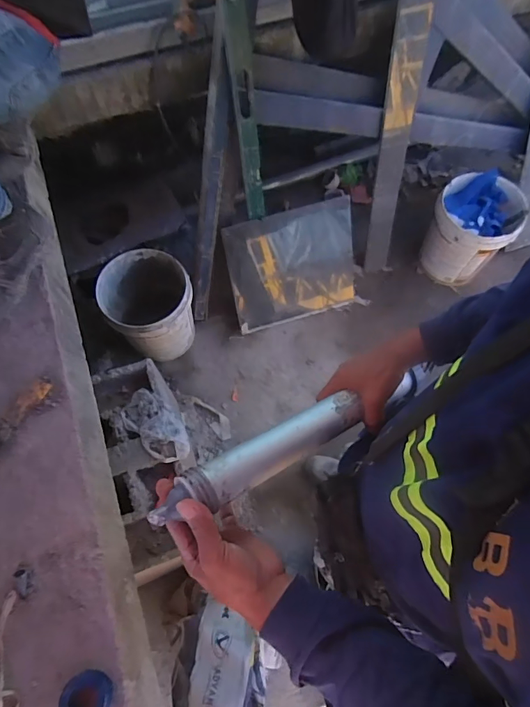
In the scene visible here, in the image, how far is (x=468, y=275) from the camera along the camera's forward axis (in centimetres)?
170.2

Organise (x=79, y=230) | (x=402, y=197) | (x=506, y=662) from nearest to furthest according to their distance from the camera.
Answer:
(x=506, y=662)
(x=79, y=230)
(x=402, y=197)

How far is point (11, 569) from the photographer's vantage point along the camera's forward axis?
615 mm

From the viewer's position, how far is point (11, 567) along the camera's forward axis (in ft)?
2.02

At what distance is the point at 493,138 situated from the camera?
1577 mm

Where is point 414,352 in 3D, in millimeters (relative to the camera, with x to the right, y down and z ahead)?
(194, 4, 544)

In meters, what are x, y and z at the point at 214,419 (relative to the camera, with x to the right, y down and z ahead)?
(-0.181, 0.247, 1.471)

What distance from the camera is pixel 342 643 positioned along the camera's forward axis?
1.217 ft

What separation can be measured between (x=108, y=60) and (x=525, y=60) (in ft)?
4.34

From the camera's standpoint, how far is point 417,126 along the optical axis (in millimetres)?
1448

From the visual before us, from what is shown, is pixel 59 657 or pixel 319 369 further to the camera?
pixel 319 369

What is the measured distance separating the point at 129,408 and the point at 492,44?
1572 millimetres

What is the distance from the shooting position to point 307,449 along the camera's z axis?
518 mm

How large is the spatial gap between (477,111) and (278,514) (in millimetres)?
1533

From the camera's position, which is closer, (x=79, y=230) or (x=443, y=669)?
(x=443, y=669)

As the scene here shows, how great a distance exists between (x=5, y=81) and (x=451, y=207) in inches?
55.03

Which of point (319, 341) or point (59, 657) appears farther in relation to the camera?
point (319, 341)

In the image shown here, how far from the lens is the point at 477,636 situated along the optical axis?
0.768ft

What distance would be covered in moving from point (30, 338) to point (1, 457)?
0.22 m

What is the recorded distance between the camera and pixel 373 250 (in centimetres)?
178.0

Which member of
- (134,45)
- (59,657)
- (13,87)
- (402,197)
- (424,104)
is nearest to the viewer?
(59,657)

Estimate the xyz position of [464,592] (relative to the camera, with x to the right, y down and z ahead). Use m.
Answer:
(0.121, 0.146, 0.245)

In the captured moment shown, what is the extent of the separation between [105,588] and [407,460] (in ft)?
1.64
